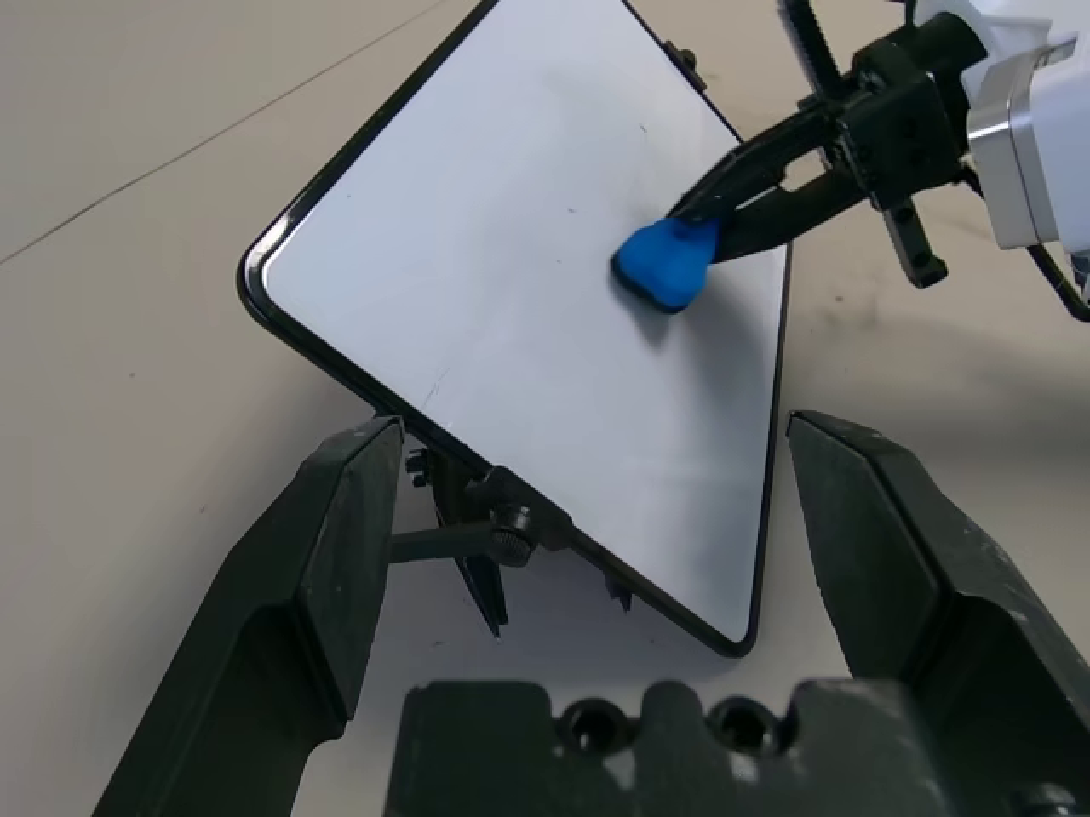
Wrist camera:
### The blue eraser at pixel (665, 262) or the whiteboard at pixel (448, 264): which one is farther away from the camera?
I think the blue eraser.

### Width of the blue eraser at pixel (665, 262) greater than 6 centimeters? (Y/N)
N

